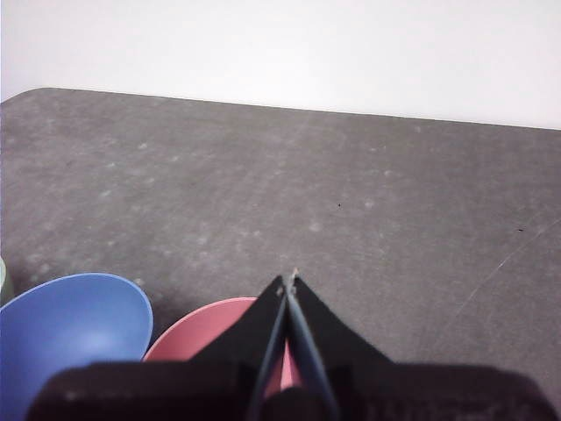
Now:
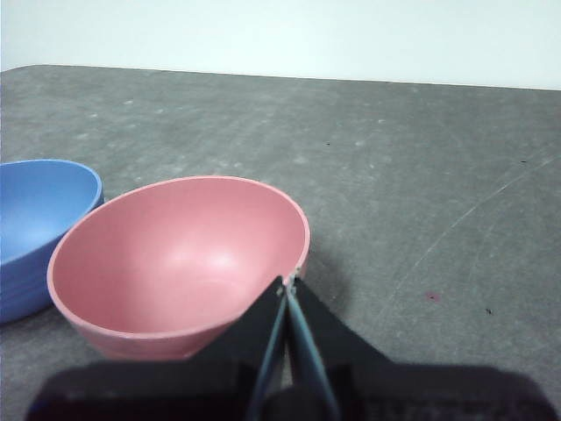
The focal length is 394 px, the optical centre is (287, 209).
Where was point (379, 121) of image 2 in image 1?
[386, 173]
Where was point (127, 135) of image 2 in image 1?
[148, 193]
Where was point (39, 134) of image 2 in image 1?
[63, 192]
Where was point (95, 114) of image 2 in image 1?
[112, 163]
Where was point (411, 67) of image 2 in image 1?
[415, 103]
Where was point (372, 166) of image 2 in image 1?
[381, 235]
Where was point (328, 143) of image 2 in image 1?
[339, 204]
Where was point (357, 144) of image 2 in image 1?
[366, 205]
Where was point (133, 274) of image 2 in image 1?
hidden
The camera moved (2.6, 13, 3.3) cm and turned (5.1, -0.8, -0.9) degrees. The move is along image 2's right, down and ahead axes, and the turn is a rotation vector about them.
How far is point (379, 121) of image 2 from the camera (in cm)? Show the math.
Match in image 1: (386, 173)
Lens distortion: small
Corrected for the turn = (386, 173) rotated by (-5.1, 0.8, 0.9) degrees = (392, 210)
Shift in y = 210 − 121 = 89 px
Pixels from centre = 210 − 209 = 1 px
Depth = (focal length × move down − pixels from centre × move ahead) ÷ shift = (394 × 13 − 1 × 3.3) ÷ 89 = (5122 − 3.3) ÷ 89 = 5118.7 ÷ 89 = 57.5 cm
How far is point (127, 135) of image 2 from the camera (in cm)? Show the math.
Match in image 1: (148, 193)
Lens distortion: small
Corrected for the turn = (148, 193) rotated by (-5.1, 0.8, 0.9) degrees = (154, 226)
Shift in y = 226 − 135 = 91 px
Pixels from centre = 226 − 209 = 17 px
Depth = (focal length × move down − pixels from centre × move ahead) ÷ shift = (394 × 13 − 17 × 3.3) ÷ 91 = (5122 − 56.1) ÷ 91 = 5065.9 ÷ 91 = 55.7 cm
